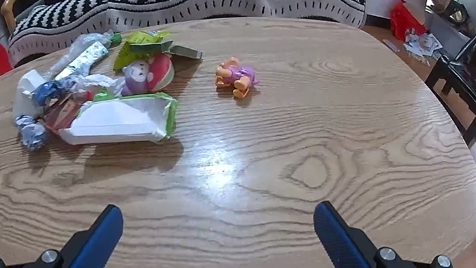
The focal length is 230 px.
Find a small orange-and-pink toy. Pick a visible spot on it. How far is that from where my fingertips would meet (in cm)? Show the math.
Where the fingertips would meet: at (220, 206), depth ≈ 12.9 cm
Small orange-and-pink toy: at (231, 74), depth ≈ 28.2 cm
Ahead = object depth − fingertip depth = 28.2 − 12.9 = 15.3 cm
Right of the fingertips ≈ 1.5 cm
Down from the fingertips ≈ -12.0 cm
Straight-line distance = √(ahead² + right² + down²) = √(15.3² + 1.5² + (-12.0)²) = 19.5 cm
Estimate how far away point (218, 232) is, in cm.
18.4
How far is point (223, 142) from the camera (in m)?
0.244
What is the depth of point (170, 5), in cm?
73.0
